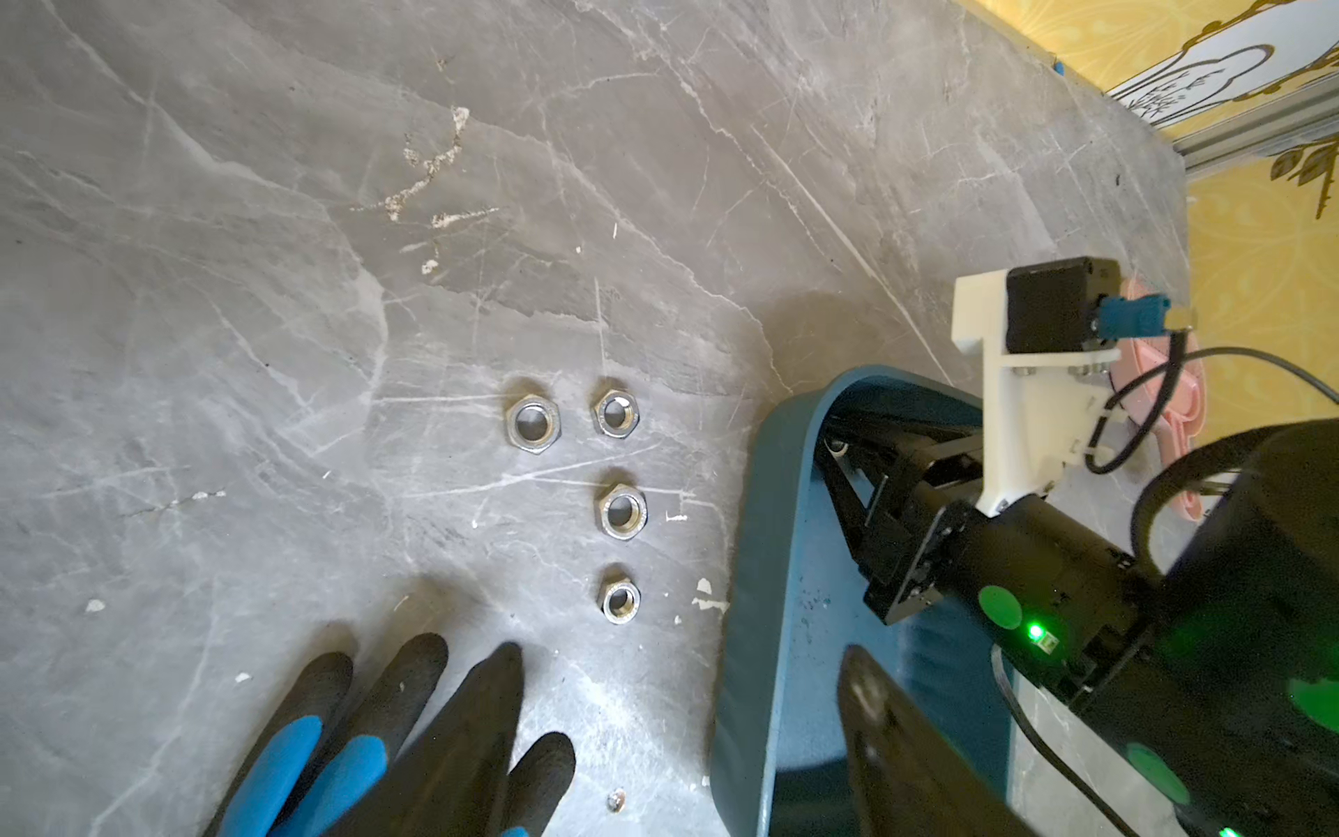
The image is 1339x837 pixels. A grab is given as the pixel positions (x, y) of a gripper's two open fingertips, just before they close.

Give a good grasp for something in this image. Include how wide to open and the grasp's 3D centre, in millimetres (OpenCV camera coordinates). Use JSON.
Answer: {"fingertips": [[587, 633], [644, 562]], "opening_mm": 41, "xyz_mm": [-28, 89, 232]}

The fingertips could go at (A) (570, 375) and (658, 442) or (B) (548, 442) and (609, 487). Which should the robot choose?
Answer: A

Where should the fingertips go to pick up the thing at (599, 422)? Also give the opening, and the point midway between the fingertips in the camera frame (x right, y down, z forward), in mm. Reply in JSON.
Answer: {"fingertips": [[607, 368], [619, 460]], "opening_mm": 44, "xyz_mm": [-30, 4, 237]}

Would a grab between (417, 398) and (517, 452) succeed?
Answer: No

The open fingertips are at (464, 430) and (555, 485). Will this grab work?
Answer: No

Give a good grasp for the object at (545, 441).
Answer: [[523, 375], [540, 476]]

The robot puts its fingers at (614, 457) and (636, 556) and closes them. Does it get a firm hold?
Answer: Yes

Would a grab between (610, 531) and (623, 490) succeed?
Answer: No

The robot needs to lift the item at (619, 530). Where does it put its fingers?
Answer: [[597, 558], [635, 465]]

